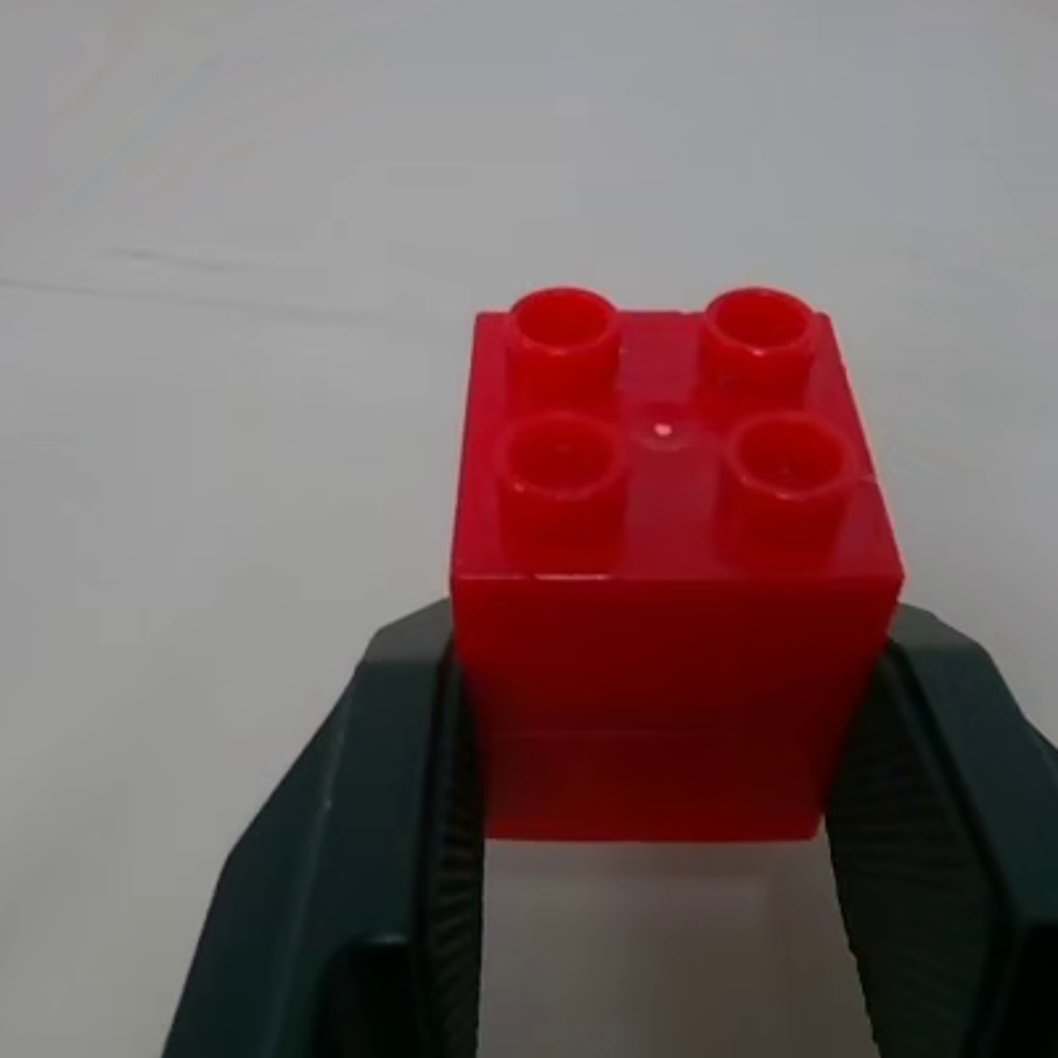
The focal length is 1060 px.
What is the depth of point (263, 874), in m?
0.062
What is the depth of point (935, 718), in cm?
6.9
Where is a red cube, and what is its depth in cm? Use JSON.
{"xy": [675, 567], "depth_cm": 7.1}
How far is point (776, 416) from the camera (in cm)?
7.4
